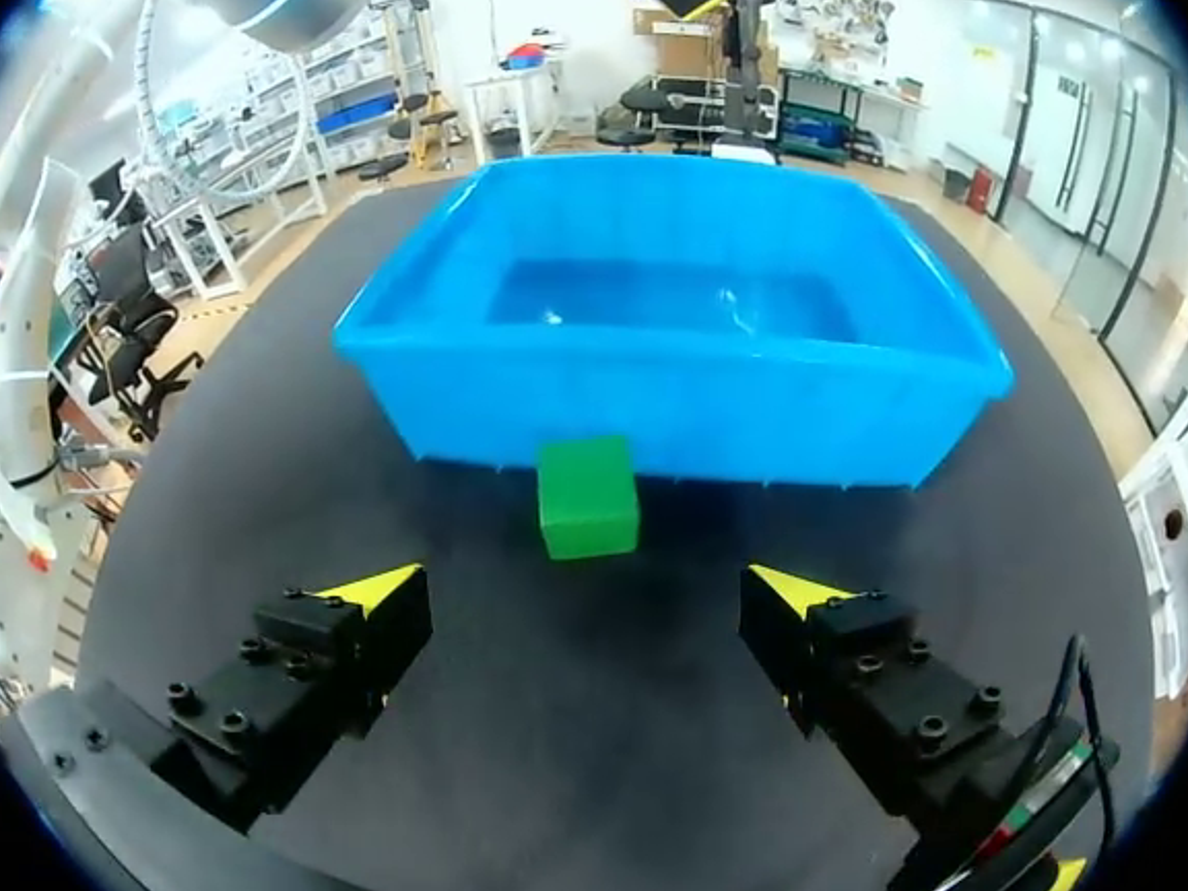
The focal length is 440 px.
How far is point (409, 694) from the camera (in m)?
0.113
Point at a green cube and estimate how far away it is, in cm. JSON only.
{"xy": [584, 493], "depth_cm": 13.1}
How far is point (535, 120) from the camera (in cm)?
268.7
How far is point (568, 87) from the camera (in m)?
2.684
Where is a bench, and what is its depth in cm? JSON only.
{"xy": [590, 768], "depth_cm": 9.8}
